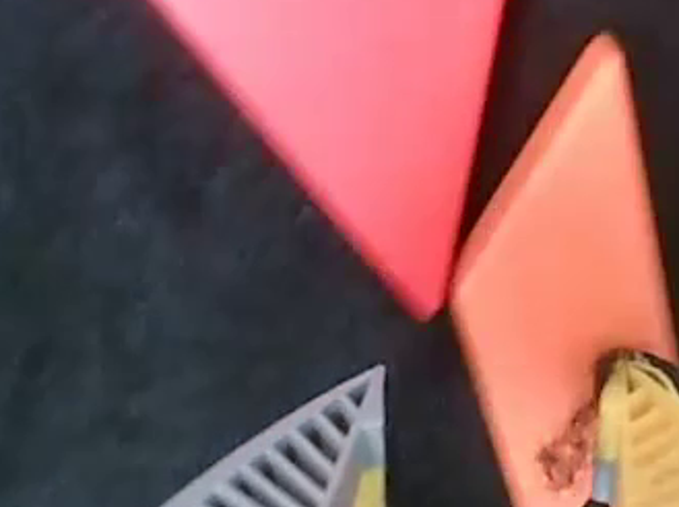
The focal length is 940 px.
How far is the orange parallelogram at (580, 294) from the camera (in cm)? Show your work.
Physical size ≈ 2.7 cm
Endpoints: (452, 318), (663, 280)
Size in the image = √((663 - 452)² + (318 - 280)²) = 214 px
Distance = focal length × physical size / size in the image = 940 × 2.7 / 214 = 11.9 cm
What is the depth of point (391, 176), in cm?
11.0
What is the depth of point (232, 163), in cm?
11.1
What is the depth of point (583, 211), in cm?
11.4
